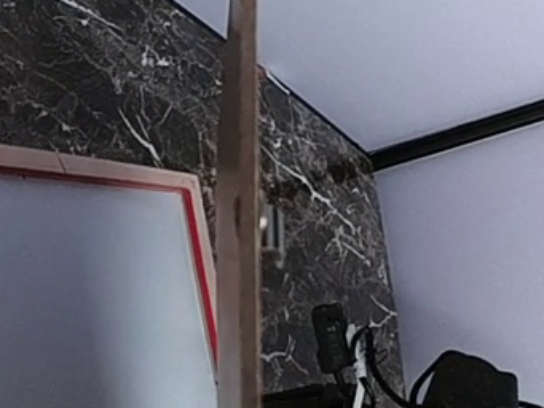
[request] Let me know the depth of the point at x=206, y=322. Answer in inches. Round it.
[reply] 19in
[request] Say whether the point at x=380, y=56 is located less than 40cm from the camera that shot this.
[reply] No
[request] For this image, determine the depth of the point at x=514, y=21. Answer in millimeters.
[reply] 711mm
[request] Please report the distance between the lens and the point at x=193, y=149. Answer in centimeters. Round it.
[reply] 54cm
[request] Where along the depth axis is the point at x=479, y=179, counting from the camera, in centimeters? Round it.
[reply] 100cm
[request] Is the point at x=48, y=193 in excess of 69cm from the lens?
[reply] No
